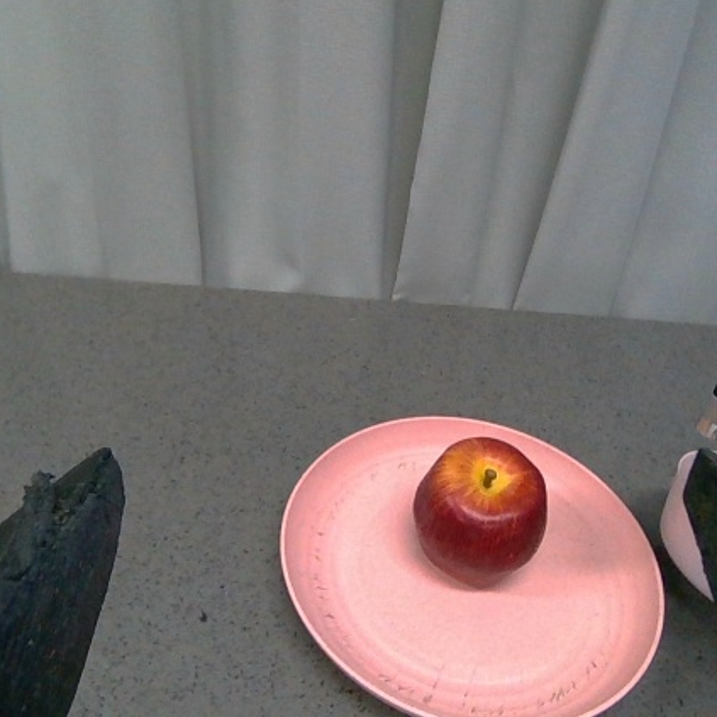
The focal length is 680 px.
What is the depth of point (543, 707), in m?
0.35
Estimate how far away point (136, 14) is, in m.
0.57
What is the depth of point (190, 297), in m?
0.70
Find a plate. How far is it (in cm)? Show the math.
Pixel: (529, 655)
Edge pixels: (285, 513), (658, 638)
Span in the image = sqrt((658 - 285)^2 + (638 - 513)^2) = 393 px
Real span ≈ 22.4 cm
Distance = focal length * real span / span in the image = 680 * 22.4 / 393 = 38.8 cm
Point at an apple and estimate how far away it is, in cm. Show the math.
Pixel: (480, 497)
Edge pixels: (442, 570), (520, 453)
Span in the image = sqrt((520 - 442)^2 + (570 - 453)^2) = 141 px
Real span ≈ 8.3 cm
Distance = focal length * real span / span in the image = 680 * 8.3 / 141 = 40.0 cm
